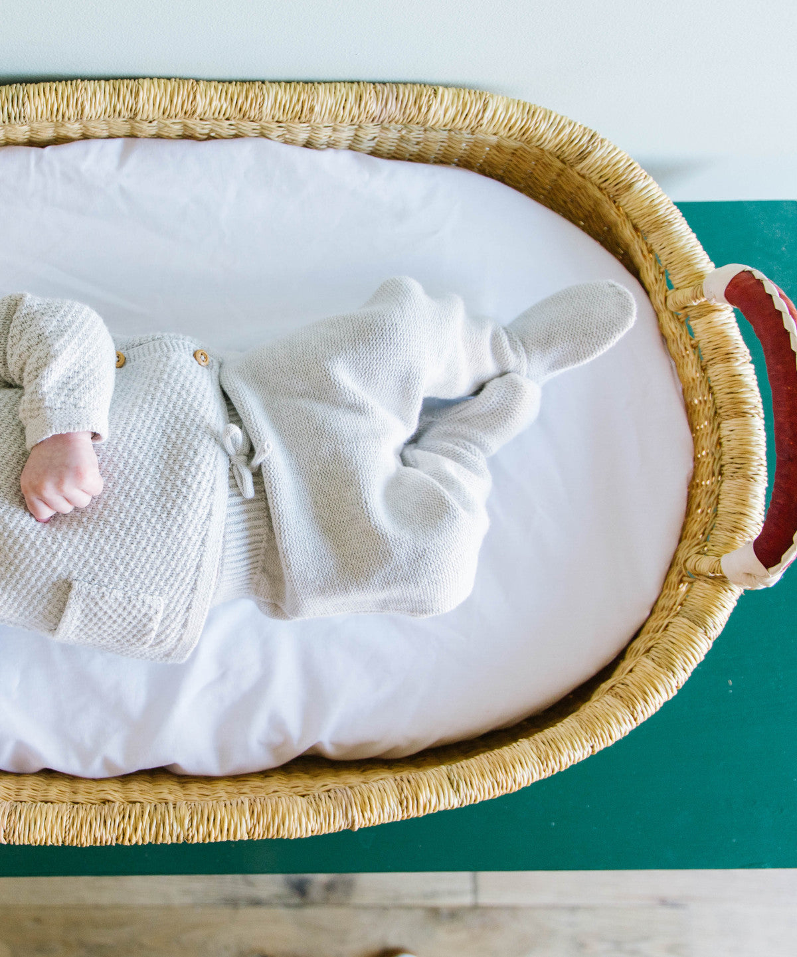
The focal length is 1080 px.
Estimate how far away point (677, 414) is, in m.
0.76
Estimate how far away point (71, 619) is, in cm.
61.4
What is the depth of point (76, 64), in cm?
72.4
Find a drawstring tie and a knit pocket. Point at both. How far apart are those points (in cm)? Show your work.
Drawstring tie: at (239, 457), depth ≈ 65.2 cm
Knit pocket: at (109, 619), depth ≈ 62.2 cm
Gap in the image plane ≈ 11.7 cm
Depth gap = 65.2 - 62.2 = 3.0 cm
Straight-line distance = √(gap in the image plane² + depth gap²) = √(11.7² + 3.0²) = 12.1 cm
